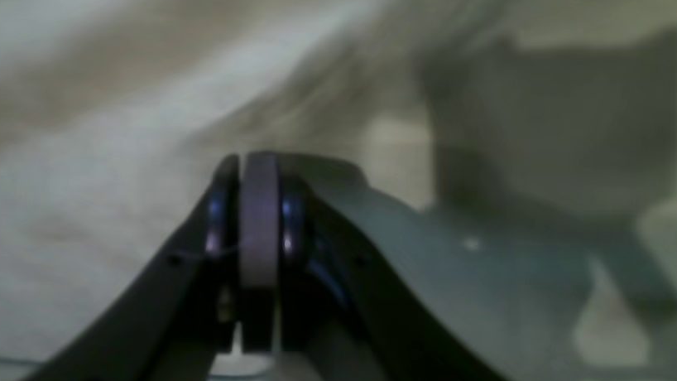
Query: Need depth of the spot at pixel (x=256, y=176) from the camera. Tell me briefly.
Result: The camera is separated from the spot at pixel (x=256, y=176) by 9.8 cm.
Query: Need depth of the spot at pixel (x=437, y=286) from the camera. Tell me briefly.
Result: The camera is separated from the spot at pixel (x=437, y=286) by 13.0 cm.
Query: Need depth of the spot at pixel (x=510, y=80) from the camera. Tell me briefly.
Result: The camera is separated from the spot at pixel (x=510, y=80) by 11.1 cm.
